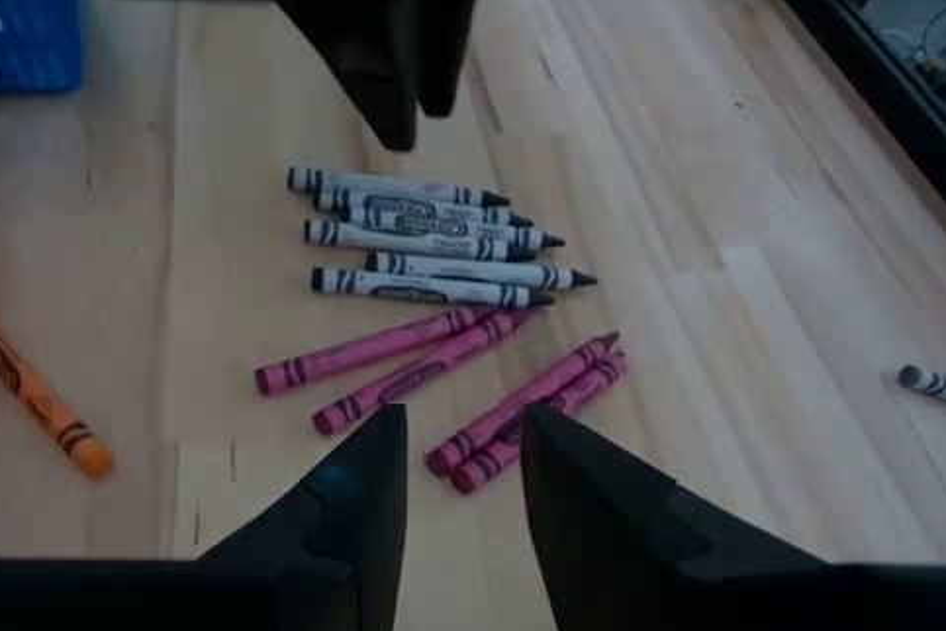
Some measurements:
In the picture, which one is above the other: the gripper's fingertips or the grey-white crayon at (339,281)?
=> the grey-white crayon at (339,281)
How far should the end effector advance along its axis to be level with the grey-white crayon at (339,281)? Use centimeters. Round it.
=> approx. 12cm
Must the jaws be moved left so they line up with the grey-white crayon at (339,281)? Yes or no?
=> yes
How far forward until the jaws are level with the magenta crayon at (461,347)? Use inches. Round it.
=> approx. 4in
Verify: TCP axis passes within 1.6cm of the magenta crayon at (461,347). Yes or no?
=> no
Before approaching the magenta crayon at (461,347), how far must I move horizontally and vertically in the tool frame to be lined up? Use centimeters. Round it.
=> 1cm to the right and 3cm down
